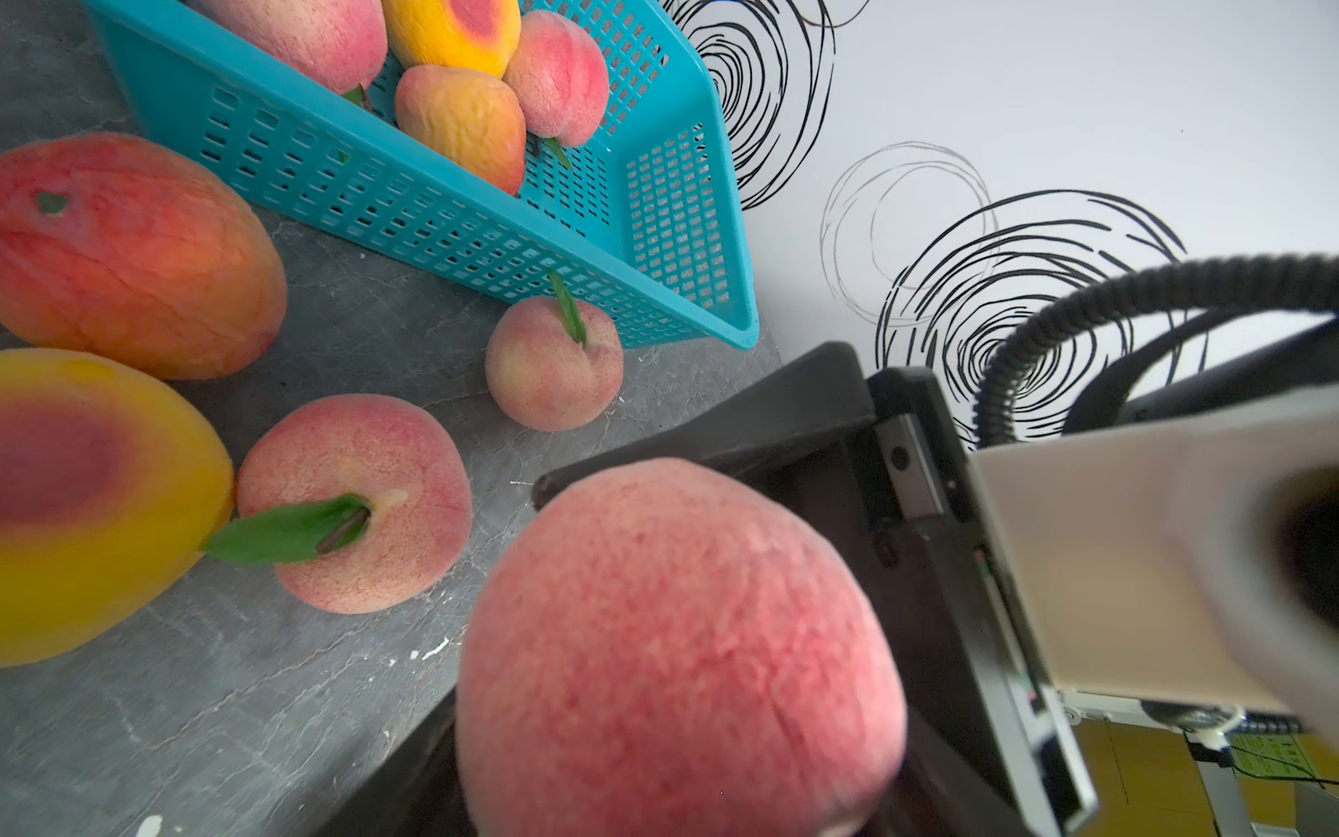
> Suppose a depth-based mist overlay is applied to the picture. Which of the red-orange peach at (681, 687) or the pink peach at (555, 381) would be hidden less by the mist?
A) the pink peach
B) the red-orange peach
B)
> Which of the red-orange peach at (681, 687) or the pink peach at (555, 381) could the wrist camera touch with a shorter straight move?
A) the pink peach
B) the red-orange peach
B)
